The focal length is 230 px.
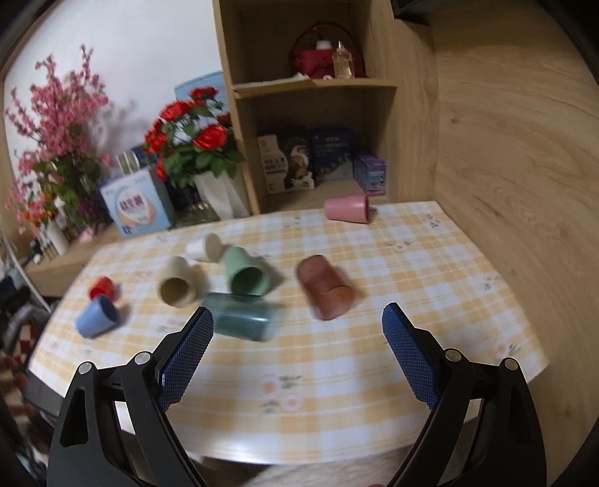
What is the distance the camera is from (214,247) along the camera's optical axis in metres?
0.505

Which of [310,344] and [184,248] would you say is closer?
[310,344]

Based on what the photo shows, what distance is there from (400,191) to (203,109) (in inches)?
22.91

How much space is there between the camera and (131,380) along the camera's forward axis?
2.13 inches

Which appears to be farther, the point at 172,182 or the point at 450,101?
the point at 172,182

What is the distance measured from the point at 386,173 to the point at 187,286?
64.8cm

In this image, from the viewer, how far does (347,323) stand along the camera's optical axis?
0.339 m

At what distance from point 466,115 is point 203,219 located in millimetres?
847

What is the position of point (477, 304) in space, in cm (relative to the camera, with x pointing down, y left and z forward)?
(9.8, -32.2, 31.0)

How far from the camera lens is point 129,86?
640 mm

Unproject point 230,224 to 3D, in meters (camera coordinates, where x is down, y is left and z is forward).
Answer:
(-0.068, 0.186, 0.643)

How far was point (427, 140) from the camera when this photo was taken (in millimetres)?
514

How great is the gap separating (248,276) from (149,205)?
22.01 inches

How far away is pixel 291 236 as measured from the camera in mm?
555

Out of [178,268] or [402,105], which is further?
[402,105]

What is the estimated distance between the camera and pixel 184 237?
2.069 ft

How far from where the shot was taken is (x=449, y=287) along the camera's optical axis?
354 millimetres
